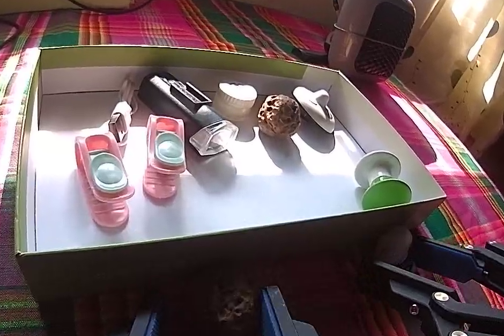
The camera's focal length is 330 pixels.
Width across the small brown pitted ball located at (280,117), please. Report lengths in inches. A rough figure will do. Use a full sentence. Width-wise, the small brown pitted ball located at (280,117) comes in at 1 inch.
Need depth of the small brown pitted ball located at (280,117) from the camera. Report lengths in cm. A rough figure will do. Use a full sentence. Along the camera's viewing axis, the small brown pitted ball located at (280,117) is 20 centimetres out.
